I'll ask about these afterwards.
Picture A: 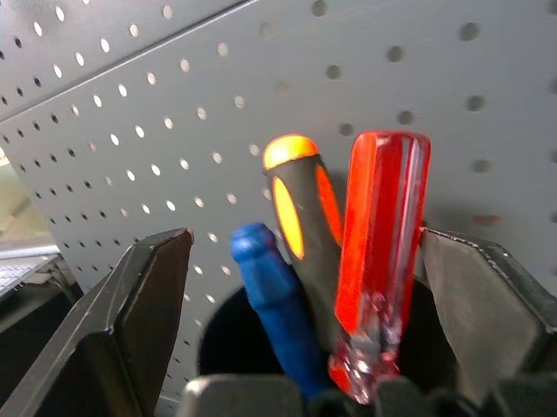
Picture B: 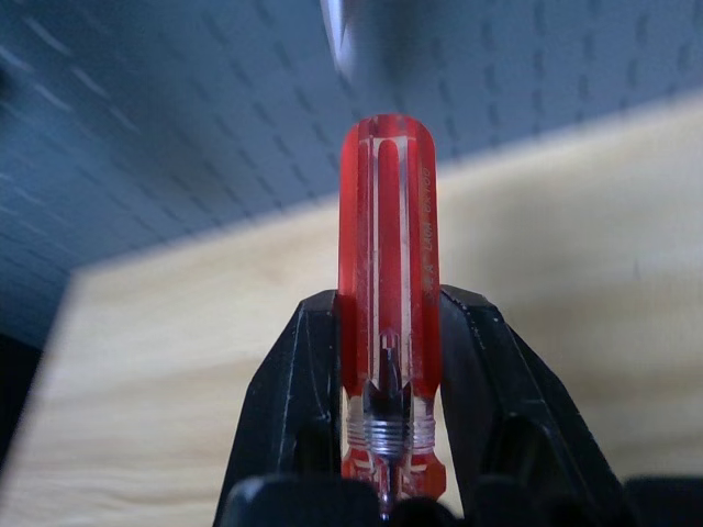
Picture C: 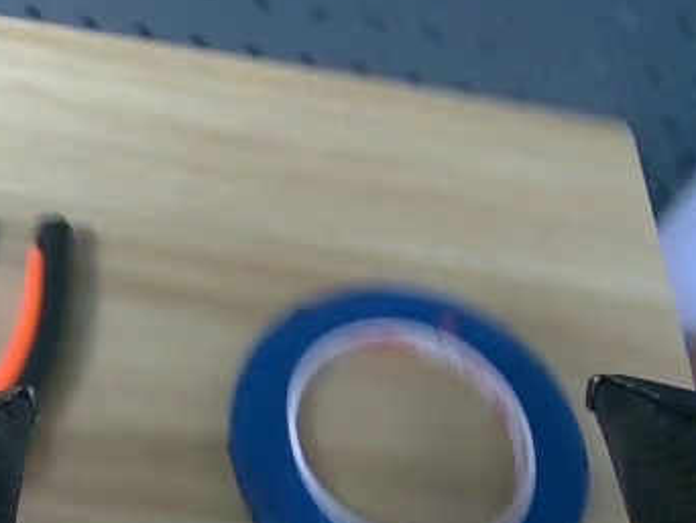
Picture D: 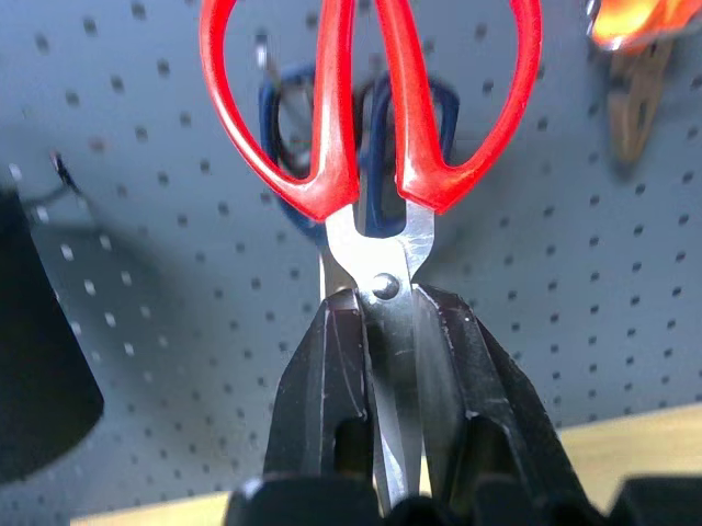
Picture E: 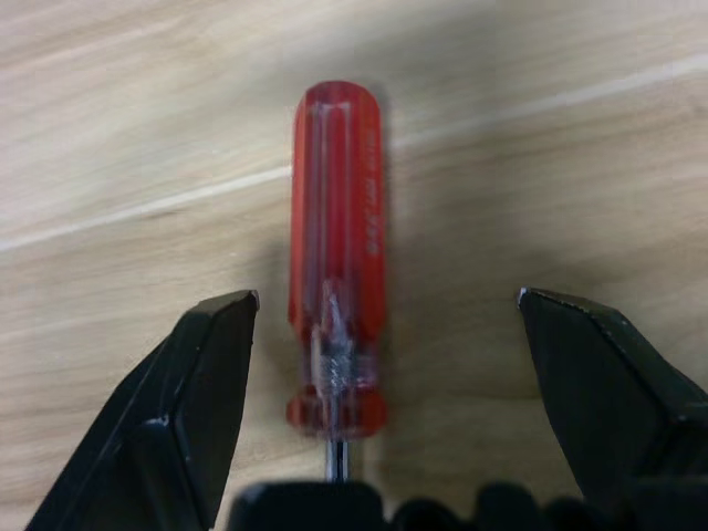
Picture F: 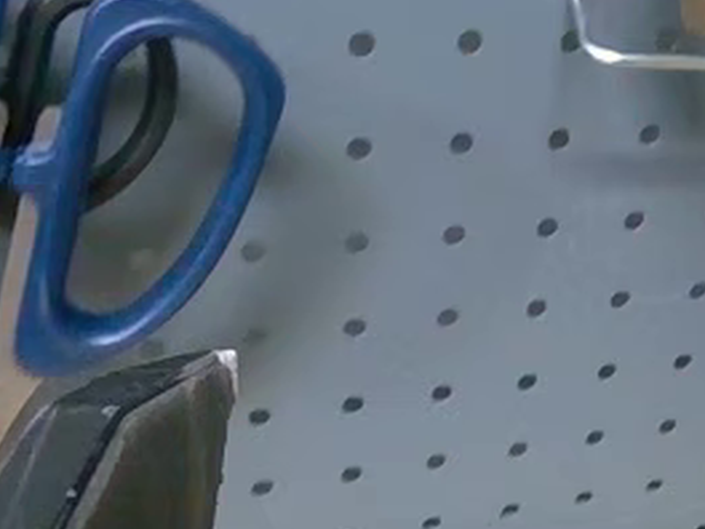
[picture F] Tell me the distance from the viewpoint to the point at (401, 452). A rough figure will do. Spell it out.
thirty centimetres
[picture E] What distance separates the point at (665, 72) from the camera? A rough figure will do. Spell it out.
eleven centimetres
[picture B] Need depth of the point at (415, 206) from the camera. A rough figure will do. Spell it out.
ten centimetres
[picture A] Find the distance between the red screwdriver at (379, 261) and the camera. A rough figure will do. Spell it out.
ten centimetres
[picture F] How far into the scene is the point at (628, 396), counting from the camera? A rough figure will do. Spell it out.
thirty centimetres
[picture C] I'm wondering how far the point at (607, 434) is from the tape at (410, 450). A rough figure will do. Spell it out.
fifteen centimetres
